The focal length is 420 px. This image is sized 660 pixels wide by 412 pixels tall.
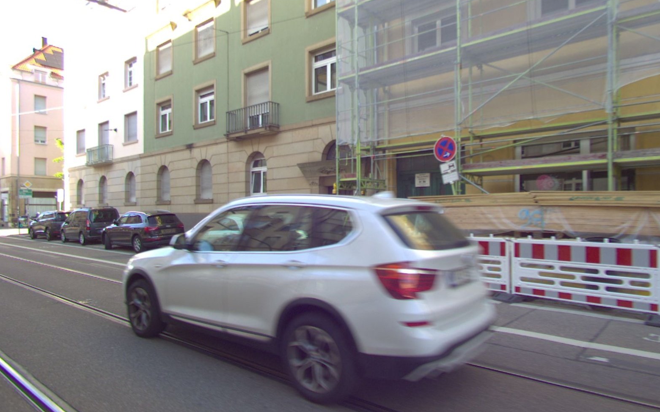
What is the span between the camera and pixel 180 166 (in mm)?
21714

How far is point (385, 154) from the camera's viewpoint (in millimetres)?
13466

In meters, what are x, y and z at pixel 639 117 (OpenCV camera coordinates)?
(6.56, -1.82, 9.15)

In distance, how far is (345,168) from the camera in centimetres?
1448

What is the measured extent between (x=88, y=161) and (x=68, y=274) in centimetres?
2063

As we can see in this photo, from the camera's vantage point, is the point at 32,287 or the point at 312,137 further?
the point at 312,137

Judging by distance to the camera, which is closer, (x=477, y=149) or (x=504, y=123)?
(x=504, y=123)

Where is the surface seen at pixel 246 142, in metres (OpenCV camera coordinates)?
(-3.64, -2.70, 18.31)

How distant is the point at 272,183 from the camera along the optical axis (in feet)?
56.7

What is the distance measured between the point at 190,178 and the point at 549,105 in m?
16.3

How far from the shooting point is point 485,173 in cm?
1006

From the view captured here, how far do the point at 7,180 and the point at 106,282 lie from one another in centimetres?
4303

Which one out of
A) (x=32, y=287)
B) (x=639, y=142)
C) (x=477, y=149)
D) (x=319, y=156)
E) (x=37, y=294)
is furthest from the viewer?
(x=319, y=156)

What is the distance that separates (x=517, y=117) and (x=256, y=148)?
10.5 metres

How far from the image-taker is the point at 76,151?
101 feet

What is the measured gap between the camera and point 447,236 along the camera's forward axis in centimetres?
282

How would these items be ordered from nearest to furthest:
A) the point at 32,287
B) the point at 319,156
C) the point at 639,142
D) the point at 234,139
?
1. the point at 32,287
2. the point at 639,142
3. the point at 319,156
4. the point at 234,139

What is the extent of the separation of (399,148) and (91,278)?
29.7 feet

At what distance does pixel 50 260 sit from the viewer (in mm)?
14489

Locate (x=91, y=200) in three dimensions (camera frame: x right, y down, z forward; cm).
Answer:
(-1658, -34, 2890)

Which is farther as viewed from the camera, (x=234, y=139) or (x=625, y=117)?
(x=234, y=139)

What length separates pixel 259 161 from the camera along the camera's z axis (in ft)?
59.8

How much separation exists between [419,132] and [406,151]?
2.23 feet
